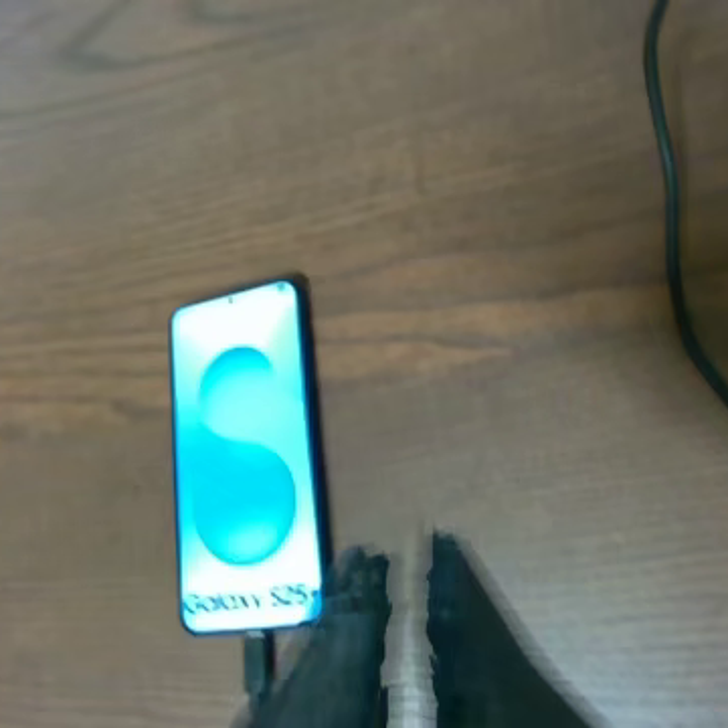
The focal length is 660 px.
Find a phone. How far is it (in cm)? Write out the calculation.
Location: (243, 381)
Edges: (237, 291), (257, 630)
Apparent size = √((257 - 237)² + (630 - 291)²) = 340 px
Actual size ≈ 15.8 cm
Distance = focal length · actual size / apparent size = 660 · 15.8 / 340 = 30.7 cm
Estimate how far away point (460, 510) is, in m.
0.274
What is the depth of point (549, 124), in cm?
29.8
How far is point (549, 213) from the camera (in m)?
0.289
